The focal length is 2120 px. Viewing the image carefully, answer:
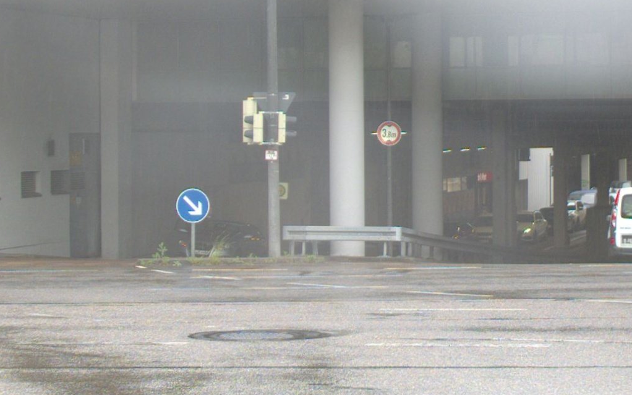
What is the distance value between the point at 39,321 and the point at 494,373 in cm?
669

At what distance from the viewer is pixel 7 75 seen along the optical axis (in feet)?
169

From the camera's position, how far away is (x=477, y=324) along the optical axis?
19.1m

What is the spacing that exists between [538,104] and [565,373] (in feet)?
169

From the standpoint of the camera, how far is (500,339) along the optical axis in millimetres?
17861

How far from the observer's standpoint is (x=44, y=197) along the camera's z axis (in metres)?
53.8

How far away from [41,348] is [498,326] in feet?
14.0

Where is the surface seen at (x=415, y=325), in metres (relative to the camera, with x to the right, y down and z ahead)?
(0.90, 1.15, 19.14)

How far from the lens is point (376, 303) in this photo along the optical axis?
886 inches

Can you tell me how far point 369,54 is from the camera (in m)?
48.4

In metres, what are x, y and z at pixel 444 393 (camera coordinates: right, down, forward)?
(0.82, 1.24, 13.51)

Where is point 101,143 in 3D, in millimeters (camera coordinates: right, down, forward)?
(-5797, -1466, 57362)

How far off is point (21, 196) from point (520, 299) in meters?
31.3

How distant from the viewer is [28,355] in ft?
53.7

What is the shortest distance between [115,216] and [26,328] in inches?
1543

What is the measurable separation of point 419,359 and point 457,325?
120 inches

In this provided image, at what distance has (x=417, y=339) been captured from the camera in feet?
58.4

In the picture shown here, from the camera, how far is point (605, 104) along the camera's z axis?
6516 cm
